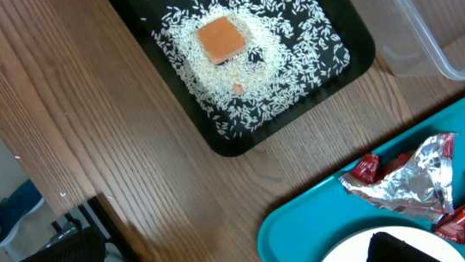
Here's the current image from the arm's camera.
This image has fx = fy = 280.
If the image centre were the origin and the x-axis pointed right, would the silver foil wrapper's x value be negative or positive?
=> positive
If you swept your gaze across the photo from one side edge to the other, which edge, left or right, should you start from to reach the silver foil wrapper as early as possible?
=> right
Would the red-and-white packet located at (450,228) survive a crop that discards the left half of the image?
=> yes
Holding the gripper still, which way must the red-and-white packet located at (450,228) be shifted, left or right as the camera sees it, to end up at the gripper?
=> left
